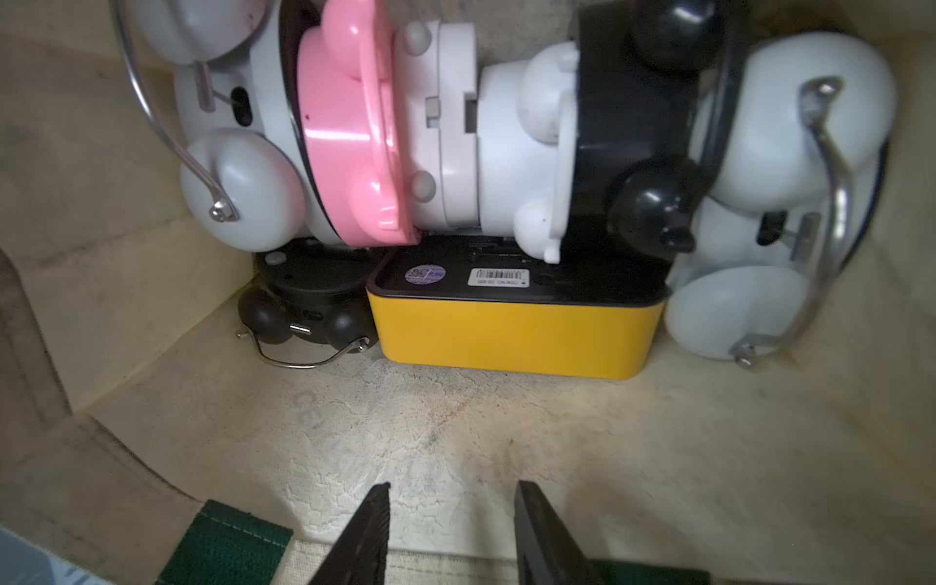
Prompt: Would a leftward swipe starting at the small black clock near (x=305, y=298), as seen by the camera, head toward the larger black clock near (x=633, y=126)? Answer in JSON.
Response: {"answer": "no"}

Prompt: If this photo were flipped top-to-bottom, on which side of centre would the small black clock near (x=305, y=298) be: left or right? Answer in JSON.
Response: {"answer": "left"}

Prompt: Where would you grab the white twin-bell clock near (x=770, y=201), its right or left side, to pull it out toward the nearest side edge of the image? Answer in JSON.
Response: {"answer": "right"}

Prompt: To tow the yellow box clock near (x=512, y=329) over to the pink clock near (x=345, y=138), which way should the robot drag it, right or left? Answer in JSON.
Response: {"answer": "left"}

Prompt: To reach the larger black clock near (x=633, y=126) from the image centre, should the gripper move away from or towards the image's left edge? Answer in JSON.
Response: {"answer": "away from"}

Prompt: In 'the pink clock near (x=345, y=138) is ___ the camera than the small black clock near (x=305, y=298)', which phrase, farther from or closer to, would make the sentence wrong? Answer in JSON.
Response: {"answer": "farther from"}

